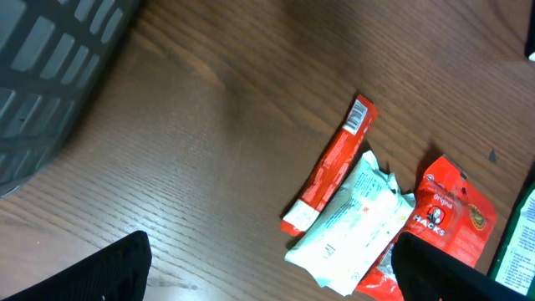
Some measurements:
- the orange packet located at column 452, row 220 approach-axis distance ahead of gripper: 142mm.
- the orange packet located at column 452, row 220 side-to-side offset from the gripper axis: Right 184mm.
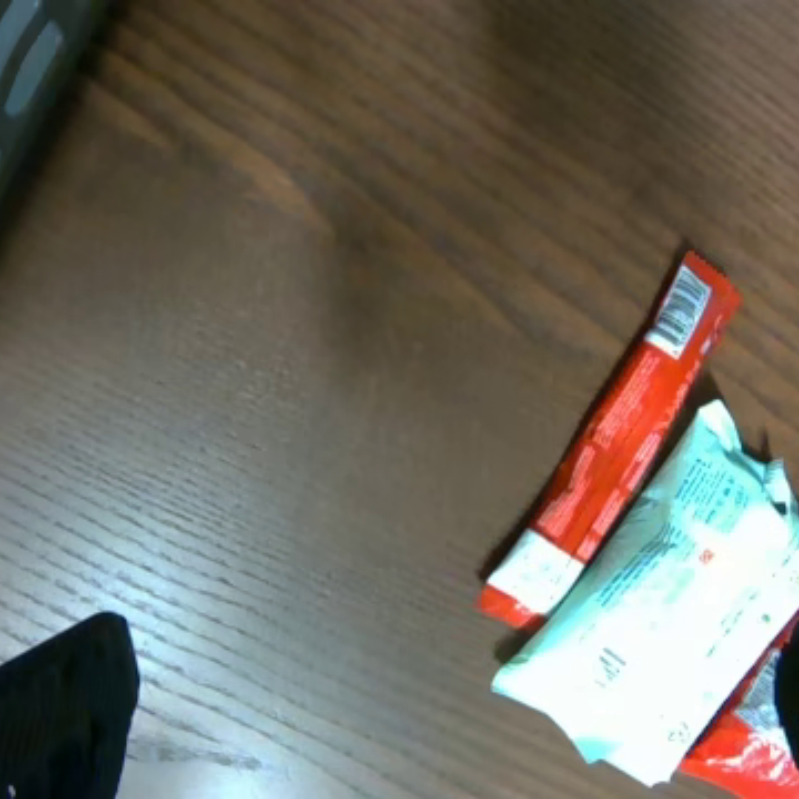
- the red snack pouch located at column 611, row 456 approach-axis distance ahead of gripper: 161mm.
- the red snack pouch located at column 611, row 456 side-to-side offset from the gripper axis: Right 60mm.
